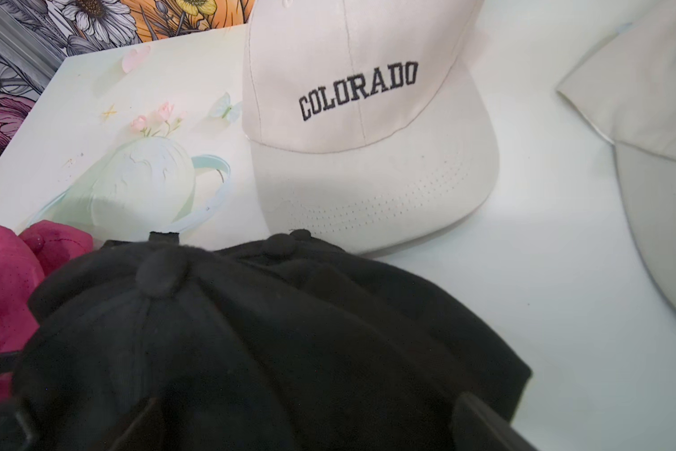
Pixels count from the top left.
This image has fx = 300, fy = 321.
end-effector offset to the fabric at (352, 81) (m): right: 0.027; up: 0.084; forward: 0.151
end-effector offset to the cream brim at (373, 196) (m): right: 0.045; up: 0.015; forward: 0.138
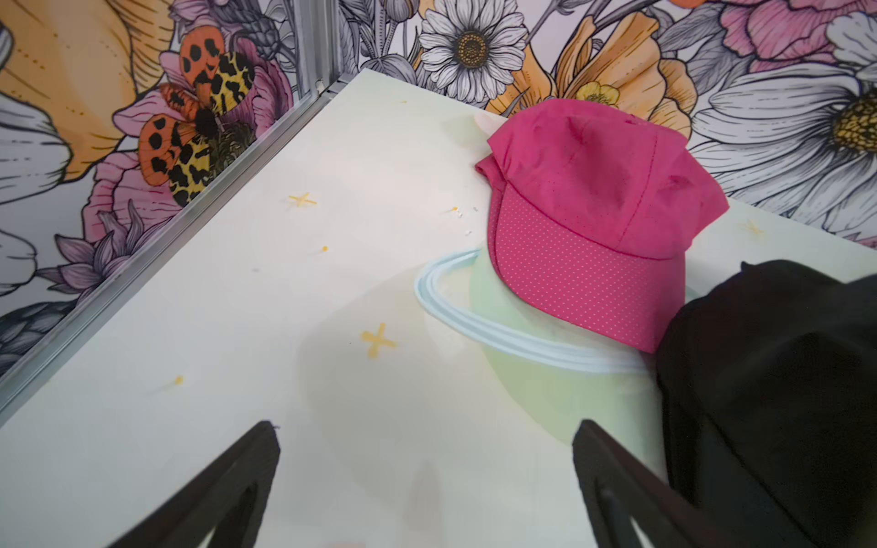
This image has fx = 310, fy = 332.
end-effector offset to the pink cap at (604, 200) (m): right: 0.137; up: 0.022; forward: 0.173
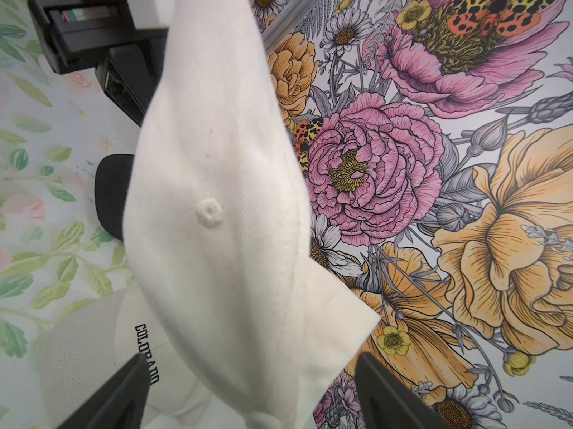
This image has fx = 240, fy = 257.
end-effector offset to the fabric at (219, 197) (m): left: 0.014; up: 0.055; forward: 0.025
